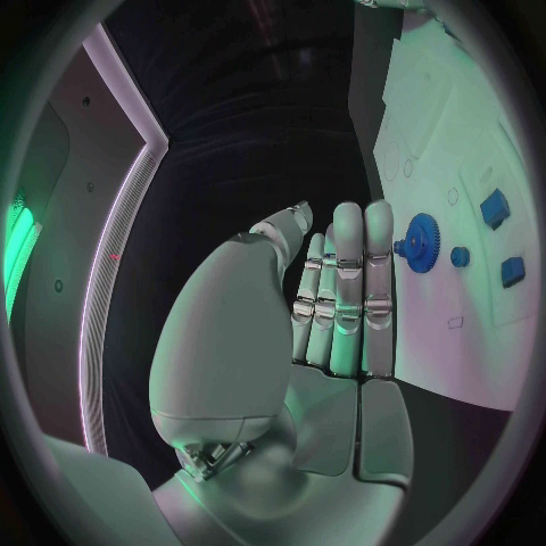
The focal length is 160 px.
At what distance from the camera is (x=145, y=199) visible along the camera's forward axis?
41.66 inches

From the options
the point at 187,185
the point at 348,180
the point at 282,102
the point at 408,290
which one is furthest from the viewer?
the point at 187,185

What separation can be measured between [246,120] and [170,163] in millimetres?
762

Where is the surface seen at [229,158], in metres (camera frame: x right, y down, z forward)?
(-0.280, -0.554, 0.812)

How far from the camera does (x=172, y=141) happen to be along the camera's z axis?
3.604ft

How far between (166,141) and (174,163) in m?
0.445

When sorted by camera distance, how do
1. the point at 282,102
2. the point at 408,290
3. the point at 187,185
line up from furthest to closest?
the point at 187,185 → the point at 282,102 → the point at 408,290

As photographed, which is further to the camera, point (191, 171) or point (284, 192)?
point (191, 171)

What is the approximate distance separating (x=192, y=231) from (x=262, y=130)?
0.630 m

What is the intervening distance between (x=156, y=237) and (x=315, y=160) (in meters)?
1.093

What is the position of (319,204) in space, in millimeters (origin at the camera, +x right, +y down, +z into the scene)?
(187, -238, 624)

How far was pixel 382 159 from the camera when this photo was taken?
9.61 inches

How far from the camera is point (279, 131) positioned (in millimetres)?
736

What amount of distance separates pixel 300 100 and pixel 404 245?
0.973 metres

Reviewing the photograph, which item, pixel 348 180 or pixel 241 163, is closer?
pixel 348 180

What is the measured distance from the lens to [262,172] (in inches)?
28.72

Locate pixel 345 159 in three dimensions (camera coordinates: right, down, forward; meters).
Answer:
(0.331, -0.433, 0.617)

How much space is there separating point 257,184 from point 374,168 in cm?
56.5

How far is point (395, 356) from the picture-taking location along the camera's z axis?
190mm

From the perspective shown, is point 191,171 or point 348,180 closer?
point 348,180

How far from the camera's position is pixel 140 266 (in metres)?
0.898

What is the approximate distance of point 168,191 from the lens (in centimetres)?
95.1

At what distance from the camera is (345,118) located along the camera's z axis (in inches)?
25.19
